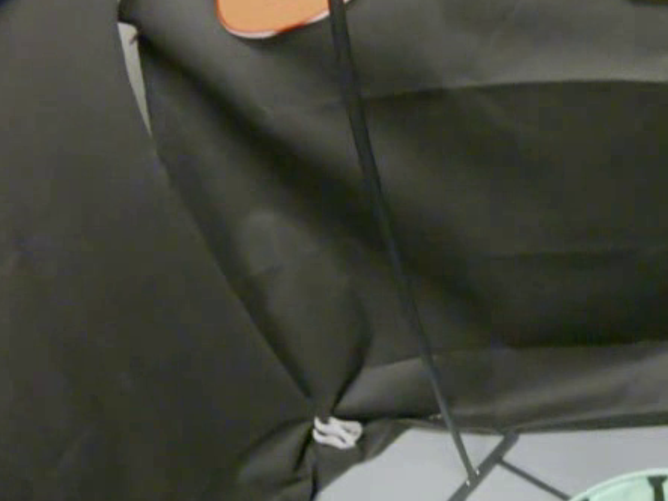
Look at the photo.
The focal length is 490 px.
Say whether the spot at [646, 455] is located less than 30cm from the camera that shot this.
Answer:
No.
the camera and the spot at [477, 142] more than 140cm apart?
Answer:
No.
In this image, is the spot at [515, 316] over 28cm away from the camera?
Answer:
Yes.
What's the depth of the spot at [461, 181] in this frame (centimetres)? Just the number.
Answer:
62.1
